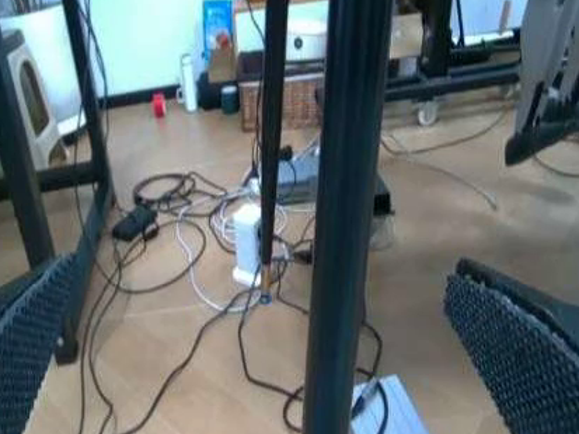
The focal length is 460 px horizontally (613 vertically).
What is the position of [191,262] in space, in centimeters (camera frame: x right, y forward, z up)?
(-31.2, 141.5, -10.8)

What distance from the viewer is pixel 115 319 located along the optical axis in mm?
1218

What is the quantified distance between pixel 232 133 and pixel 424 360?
4.532 ft

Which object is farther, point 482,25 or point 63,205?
point 482,25

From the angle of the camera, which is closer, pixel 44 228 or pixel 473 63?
pixel 44 228

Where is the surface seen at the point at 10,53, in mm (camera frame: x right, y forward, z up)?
(-1129, 1740, 501)

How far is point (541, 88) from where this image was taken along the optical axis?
4.329ft

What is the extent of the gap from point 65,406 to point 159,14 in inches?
76.31

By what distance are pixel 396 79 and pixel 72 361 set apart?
1.605 meters

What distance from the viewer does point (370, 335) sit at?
114.7cm

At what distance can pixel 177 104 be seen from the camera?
2.579 m

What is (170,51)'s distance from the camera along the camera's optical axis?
2.587 m

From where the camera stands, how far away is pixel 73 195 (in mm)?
1809

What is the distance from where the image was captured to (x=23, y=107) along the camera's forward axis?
176.7 cm

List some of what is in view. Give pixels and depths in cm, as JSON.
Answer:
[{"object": "table leg", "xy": [339, 277], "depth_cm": 38.5}]

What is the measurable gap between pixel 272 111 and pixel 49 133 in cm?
143.0

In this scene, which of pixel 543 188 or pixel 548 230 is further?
pixel 543 188

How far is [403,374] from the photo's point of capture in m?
1.055
